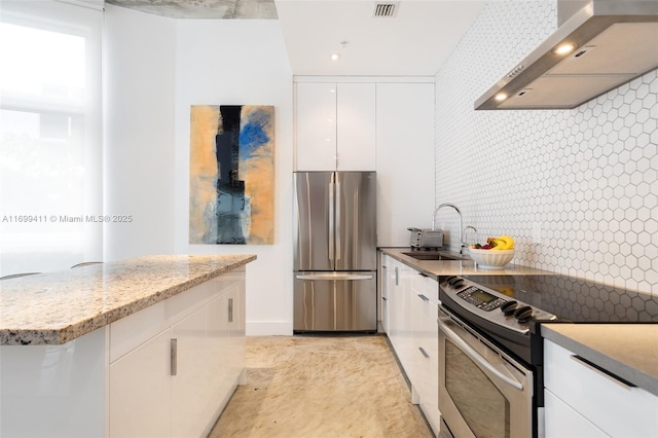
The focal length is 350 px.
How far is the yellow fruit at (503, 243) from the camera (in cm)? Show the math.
Endpoints: (494, 242), (514, 242)
Real span ≈ 11.1 cm
Apparent span = 514 − 494 = 20 px
Distance = focal length × real span / apparent span = 350 × 11.1 / 20 = 194.2 cm
